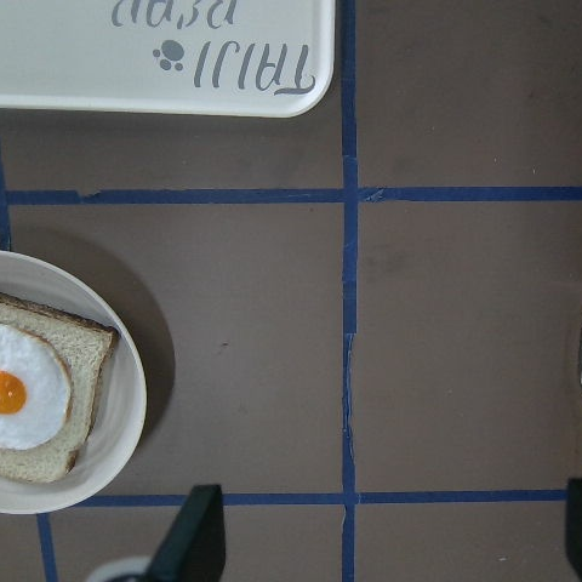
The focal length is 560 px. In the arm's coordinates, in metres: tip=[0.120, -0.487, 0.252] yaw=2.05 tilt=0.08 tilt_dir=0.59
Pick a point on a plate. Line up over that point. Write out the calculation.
Plate: at (27, 278)
Going straight down, the gripper lands at: (363, 311)
Error right in the picture ≈ -0.235 m
Error up in the picture ≈ 0.031 m
Picture right, in the arm's axes = (cos(yaw), sin(yaw)) = (cos(2.05), sin(2.05)) = (-0.461, 0.887)
Picture up, in the arm's axes = (-sin(yaw), cos(yaw)) = (-0.887, -0.461)
Move = error right * picture right + error up * picture up = -0.235 * (-0.461, 0.887) + 0.031 * (-0.887, -0.461) = (0.081, -0.223) m
Target = tip + move = (0.120, -0.487) + (0.081, -0.223) = (0.201, -0.710) m
Length of the move = sqrt(0.081^2 + (-0.223)^2) = 0.237 m
Lined up to begin with (within 0.02 m)? 0.237 >= 0.02, so no
